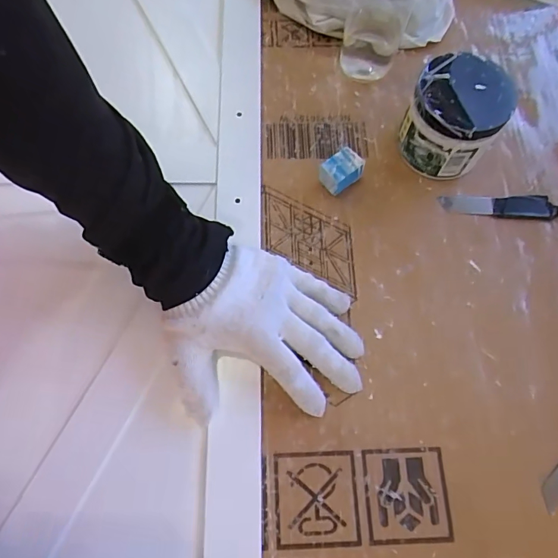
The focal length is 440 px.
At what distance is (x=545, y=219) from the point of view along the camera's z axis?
15.75 inches

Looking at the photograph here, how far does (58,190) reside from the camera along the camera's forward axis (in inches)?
10.04

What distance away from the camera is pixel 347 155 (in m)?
0.395

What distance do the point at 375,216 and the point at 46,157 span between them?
10.81 inches

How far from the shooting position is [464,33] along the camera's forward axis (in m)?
0.481

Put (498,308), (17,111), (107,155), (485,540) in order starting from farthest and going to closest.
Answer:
(498,308) → (485,540) → (107,155) → (17,111)

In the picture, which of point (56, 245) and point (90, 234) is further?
point (56, 245)

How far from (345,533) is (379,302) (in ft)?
0.589

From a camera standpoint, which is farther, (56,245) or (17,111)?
(56,245)

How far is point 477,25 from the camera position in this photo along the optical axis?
0.484 meters

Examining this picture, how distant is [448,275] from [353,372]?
124 mm

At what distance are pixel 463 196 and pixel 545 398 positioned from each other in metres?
0.188

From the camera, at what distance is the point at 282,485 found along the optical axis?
0.332 m

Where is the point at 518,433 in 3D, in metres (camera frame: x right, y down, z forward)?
(0.185, 0.119, 0.339)

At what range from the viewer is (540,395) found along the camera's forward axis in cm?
35.2

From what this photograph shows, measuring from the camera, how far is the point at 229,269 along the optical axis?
33.9cm

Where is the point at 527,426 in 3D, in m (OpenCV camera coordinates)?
(0.193, 0.114, 0.341)

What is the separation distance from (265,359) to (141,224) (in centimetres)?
13.1

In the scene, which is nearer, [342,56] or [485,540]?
[485,540]

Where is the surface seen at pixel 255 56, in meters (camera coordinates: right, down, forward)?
(-0.024, -0.225, 0.445)

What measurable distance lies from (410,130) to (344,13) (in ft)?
0.470

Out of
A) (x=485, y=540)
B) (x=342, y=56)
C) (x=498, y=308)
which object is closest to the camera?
(x=485, y=540)

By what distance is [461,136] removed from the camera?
0.357 meters
